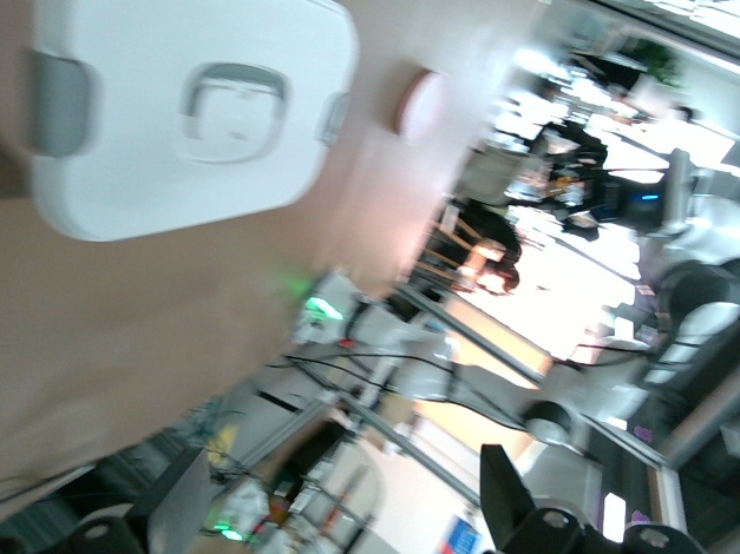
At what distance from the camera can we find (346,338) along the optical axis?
119.9cm

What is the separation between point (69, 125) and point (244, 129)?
0.550ft

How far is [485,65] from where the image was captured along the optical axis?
1332 millimetres

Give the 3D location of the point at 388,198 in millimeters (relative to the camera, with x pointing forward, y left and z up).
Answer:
(1287, -53, 220)

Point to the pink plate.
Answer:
[420,100]

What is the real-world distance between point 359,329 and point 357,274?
0.288m

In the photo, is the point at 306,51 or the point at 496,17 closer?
the point at 306,51

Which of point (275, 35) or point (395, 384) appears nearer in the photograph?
point (275, 35)

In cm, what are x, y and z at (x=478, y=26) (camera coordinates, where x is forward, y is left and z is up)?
(114.2, -27.3, 63.0)

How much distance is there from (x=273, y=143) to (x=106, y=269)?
29.5 centimetres

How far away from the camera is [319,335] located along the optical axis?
1.215 meters

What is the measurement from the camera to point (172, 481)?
0.125 m

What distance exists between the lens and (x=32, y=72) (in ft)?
0.945

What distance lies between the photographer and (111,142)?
343 millimetres

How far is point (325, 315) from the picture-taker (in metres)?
1.180

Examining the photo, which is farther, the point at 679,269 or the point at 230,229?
the point at 230,229

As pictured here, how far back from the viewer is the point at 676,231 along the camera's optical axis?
0.550 metres

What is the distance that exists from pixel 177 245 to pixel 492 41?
1.068 meters

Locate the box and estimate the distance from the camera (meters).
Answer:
(189, 105), 0.382 meters
